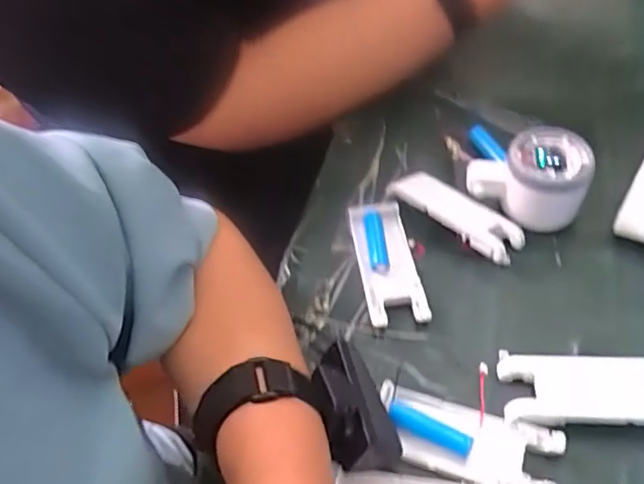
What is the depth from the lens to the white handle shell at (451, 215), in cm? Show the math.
Edges: (403, 177), (519, 250)
Physical span parallel to the image plane ≈ 10.6 cm
Span in the image = √((519 − 403)² + (250 − 177)²) = 137 px
Focal length ≈ 570 px
Distance from the camera = focal length × physical span ÷ span in the image = 570 × 10.6 ÷ 137 = 44.1 cm
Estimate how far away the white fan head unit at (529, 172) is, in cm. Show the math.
Edges: (465, 177), (593, 177)
Physical span parallel to the image plane ≈ 9.7 cm
Span in the image = 593 − 465 = 128 px
Distance from the camera = focal length × physical span ÷ span in the image = 570 × 9.7 ÷ 128 = 43.2 cm
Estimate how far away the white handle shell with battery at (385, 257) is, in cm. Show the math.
Edges: (389, 201), (417, 323)
Physical span parallel to the image plane ≈ 9.1 cm
Span in the image = √((417 − 389)² + (323 − 201)²) = 125 px
Distance from the camera = focal length × physical span ÷ span in the image = 570 × 9.1 ÷ 125 = 41.5 cm
